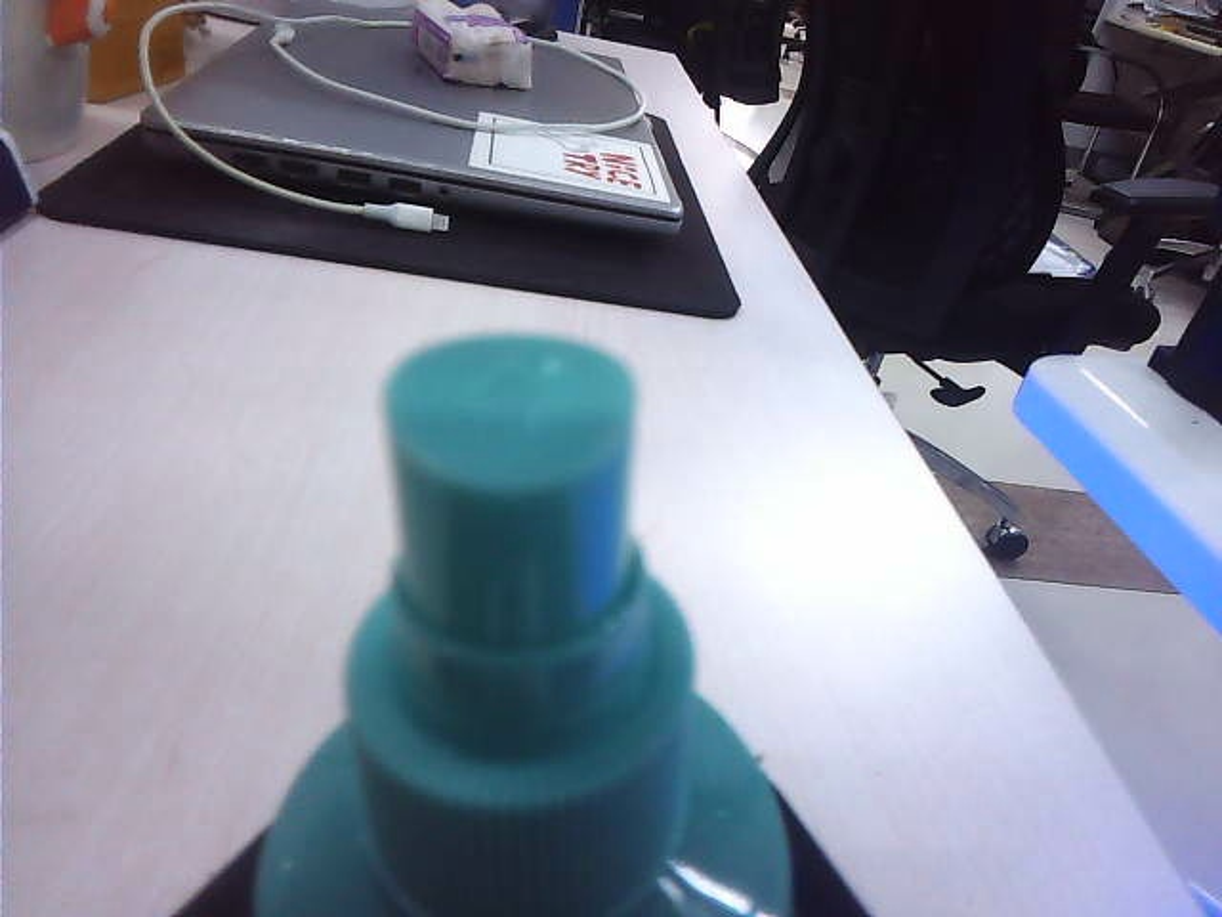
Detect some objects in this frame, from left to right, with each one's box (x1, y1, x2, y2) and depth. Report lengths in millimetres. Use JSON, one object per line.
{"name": "black desk mat", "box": [38, 118, 739, 317], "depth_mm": 339}
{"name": "orange box", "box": [86, 0, 185, 101], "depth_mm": 419}
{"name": "gray laptop", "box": [164, 25, 682, 233], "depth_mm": 371}
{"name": "black office chair", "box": [750, 0, 1165, 558], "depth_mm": 887}

